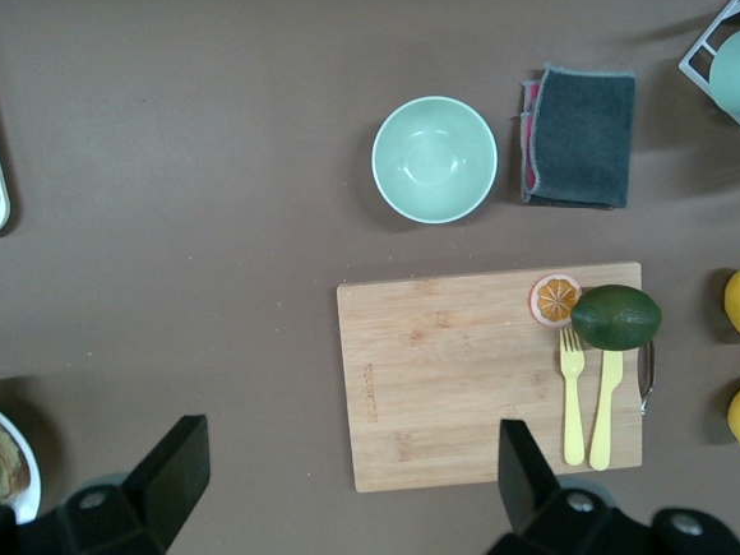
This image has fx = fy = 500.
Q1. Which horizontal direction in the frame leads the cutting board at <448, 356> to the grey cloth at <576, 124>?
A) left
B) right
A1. B

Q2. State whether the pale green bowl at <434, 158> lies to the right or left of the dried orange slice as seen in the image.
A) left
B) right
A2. A

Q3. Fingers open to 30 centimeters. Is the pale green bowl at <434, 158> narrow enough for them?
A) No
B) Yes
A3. B

